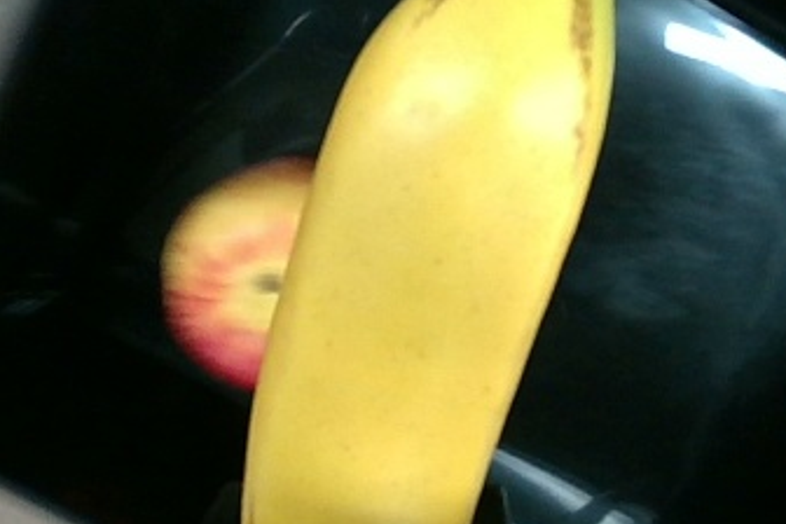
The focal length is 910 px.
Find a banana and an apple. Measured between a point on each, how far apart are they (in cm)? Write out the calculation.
Banana: pixel (464, 134), depth: about 12.1 cm
Apple: pixel (225, 256), depth: about 26.7 cm
Gap across the image: about 6.6 cm
Depth gap = 26.7 - 12.1 = 14.6 cm
Total distance = sqrt(gap across the image^2 + depth gap^2) = sqrt(6.6^2 + 14.6^2) = 16.0 cm
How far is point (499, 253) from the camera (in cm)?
12.6
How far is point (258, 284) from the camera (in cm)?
26.5
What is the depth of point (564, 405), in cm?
34.2
